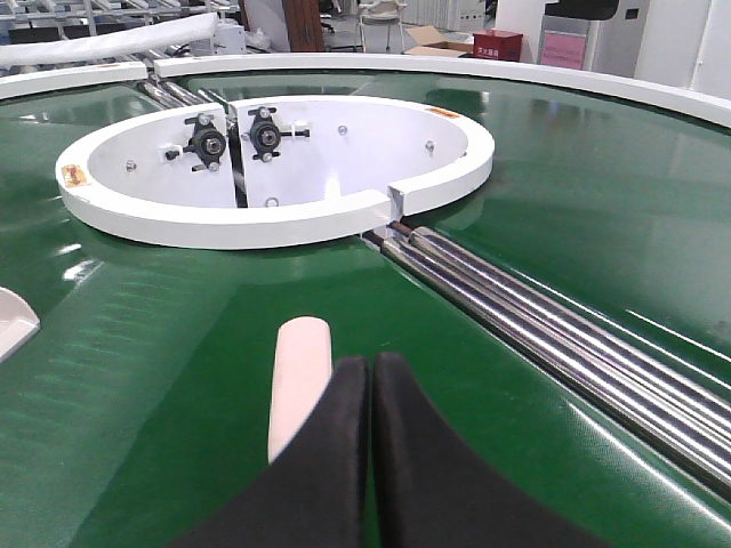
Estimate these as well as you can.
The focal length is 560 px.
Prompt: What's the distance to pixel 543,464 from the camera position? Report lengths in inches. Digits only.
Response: 14.7

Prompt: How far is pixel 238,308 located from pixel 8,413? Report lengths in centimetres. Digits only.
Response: 19.4

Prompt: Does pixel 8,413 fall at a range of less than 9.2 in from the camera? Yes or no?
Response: no

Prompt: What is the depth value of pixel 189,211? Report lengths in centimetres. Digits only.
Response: 63.3

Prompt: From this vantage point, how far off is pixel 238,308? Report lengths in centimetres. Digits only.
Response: 53.1

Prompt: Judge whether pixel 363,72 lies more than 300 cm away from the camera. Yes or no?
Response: no

